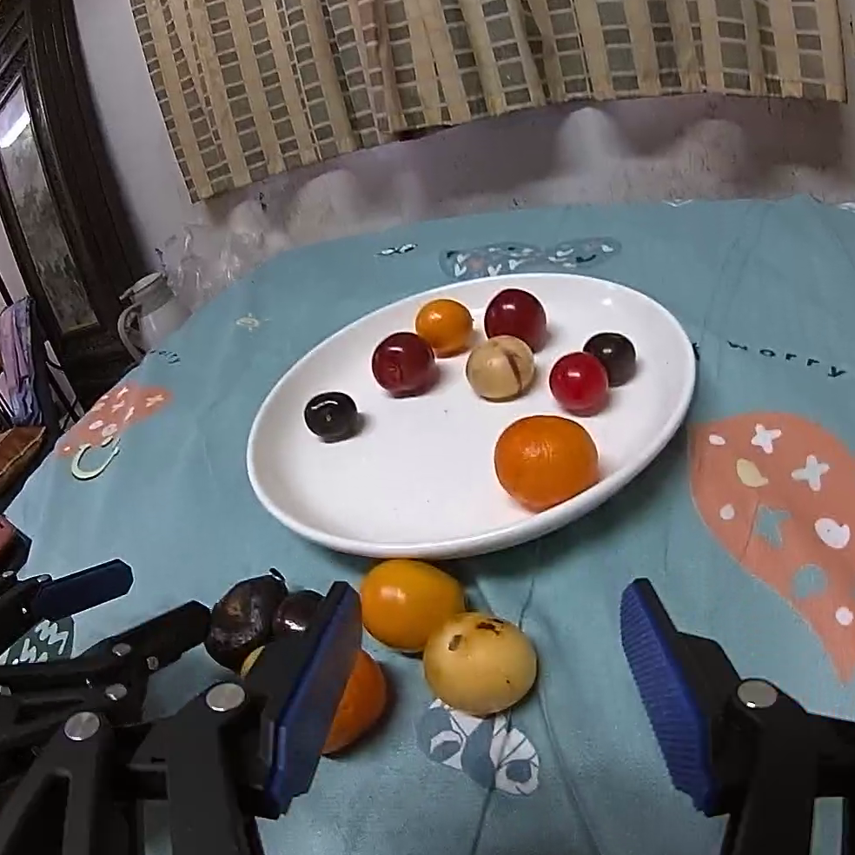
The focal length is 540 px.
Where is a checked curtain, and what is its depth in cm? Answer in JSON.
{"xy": [482, 9], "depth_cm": 65.8}
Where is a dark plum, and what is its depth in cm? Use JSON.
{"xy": [331, 414], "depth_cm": 30.3}
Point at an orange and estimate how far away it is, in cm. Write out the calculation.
Pixel: (545, 462)
Endpoints: (499, 482), (591, 436)
Size in pixels = √((591 − 499)² + (482 − 436)²) = 103 px
Real size ≈ 4.4 cm
Depth = focal length × real size ÷ size in pixels = 540 × 4.4 ÷ 103 = 23.1 cm
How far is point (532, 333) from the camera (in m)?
0.333
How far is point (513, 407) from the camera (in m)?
0.305
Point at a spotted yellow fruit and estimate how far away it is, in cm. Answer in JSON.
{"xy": [480, 661], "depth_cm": 16.4}
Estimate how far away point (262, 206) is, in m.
1.156
